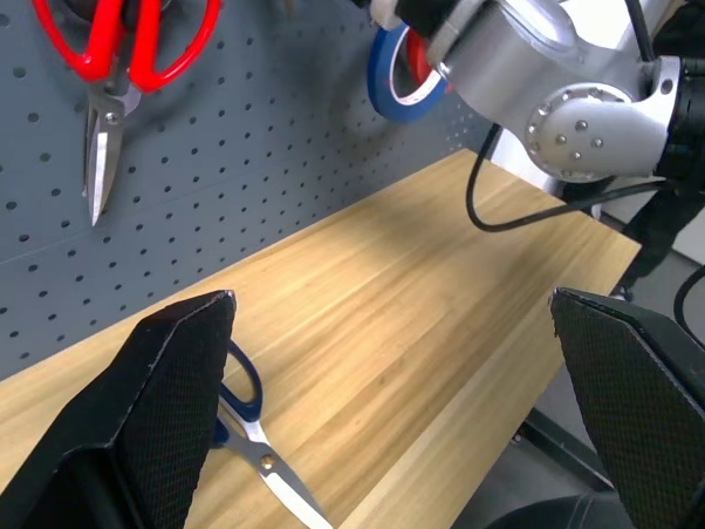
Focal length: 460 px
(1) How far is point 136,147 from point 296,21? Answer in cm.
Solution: 14.4 cm
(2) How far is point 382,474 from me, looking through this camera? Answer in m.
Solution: 0.314 m
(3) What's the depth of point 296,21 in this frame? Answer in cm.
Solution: 32.7 cm
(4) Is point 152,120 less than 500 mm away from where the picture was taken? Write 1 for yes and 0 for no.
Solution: 1
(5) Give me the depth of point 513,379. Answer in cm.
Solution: 39.3 cm
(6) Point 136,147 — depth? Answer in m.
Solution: 0.290 m
